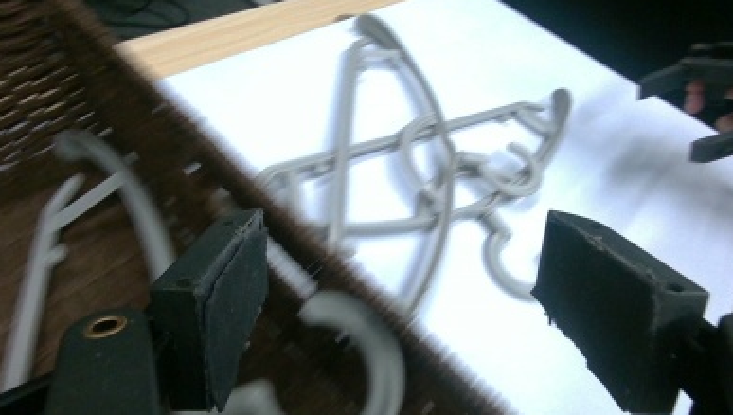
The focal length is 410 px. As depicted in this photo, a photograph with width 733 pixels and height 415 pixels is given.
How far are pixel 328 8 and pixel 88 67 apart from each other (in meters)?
0.372

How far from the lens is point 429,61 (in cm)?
50.2

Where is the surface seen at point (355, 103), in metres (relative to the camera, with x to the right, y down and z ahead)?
(-0.012, -0.106, 0.422)

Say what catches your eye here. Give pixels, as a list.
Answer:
- hanger hook (368, 360)

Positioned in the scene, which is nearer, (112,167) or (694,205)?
(112,167)

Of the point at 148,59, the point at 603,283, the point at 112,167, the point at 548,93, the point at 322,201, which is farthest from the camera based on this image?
the point at 548,93

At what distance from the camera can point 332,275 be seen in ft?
0.559

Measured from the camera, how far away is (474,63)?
0.523 m

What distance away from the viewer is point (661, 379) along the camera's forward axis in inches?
2.72

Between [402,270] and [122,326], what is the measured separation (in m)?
0.258

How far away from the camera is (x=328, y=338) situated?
210 millimetres

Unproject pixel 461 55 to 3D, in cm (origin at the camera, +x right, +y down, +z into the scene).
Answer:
(12.1, -19.4, 52.7)

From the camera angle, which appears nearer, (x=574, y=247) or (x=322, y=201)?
(x=574, y=247)

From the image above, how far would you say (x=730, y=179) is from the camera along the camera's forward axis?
0.486 meters

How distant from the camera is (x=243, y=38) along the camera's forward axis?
0.479m

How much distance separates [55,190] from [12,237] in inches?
1.59

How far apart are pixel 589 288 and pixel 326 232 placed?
25.1 cm

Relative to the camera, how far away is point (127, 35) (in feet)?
4.867
